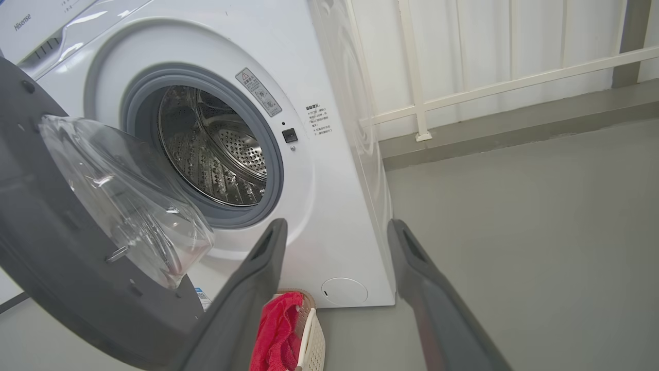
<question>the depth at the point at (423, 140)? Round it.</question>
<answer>102 centimetres.</answer>
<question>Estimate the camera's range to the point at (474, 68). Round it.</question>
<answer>92 centimetres.</answer>
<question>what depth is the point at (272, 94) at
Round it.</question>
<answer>38 centimetres.</answer>
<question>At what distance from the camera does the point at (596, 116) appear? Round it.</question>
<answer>82 centimetres.</answer>
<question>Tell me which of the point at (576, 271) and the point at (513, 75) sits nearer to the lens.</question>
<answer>The point at (576, 271).</answer>
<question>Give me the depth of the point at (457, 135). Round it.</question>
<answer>98 centimetres.</answer>
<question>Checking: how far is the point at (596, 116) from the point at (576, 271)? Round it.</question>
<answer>67 centimetres.</answer>
